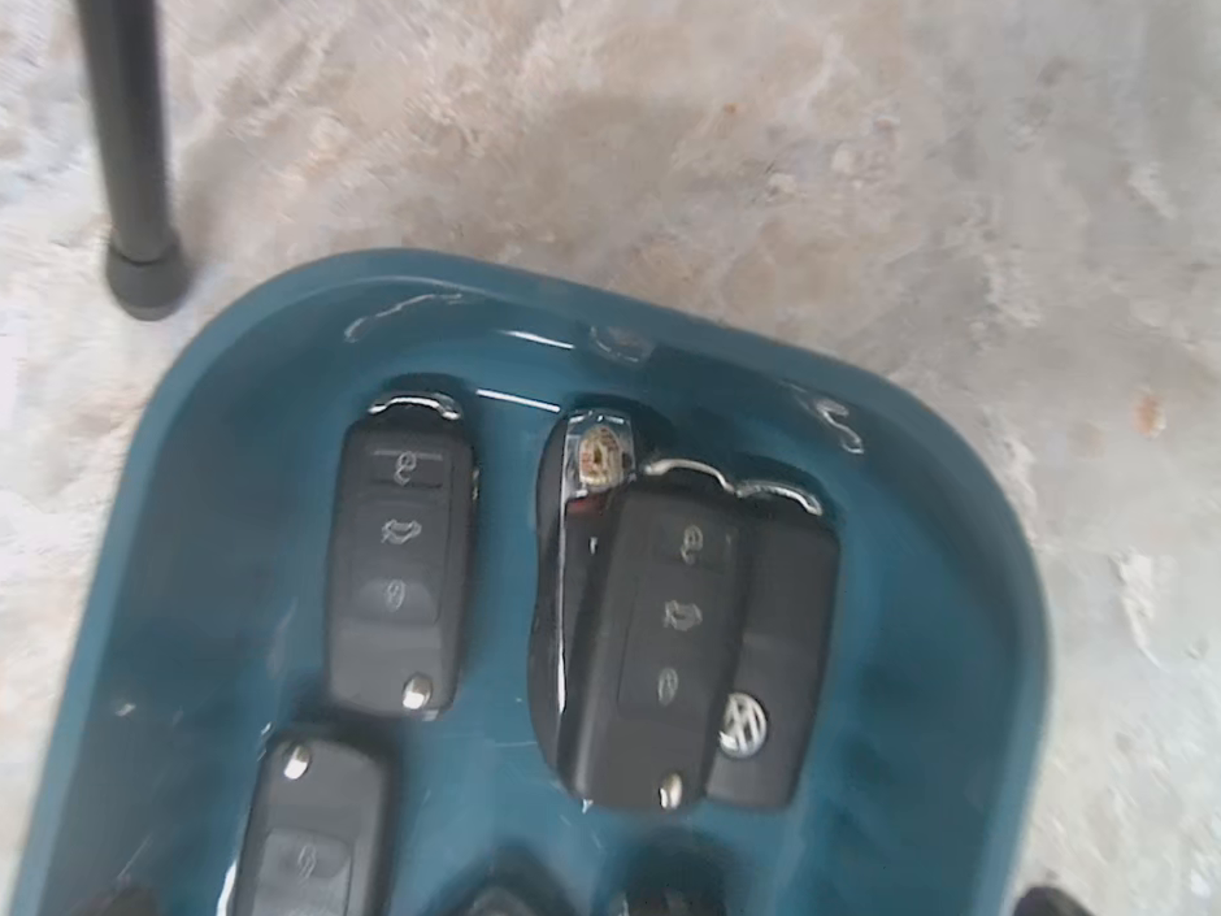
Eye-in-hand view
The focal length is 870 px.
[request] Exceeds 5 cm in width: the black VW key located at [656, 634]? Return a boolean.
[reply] False
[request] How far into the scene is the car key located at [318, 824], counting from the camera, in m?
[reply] 0.204
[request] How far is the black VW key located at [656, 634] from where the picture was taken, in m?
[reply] 0.184
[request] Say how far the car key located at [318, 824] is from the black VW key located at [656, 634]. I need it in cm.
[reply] 9.2
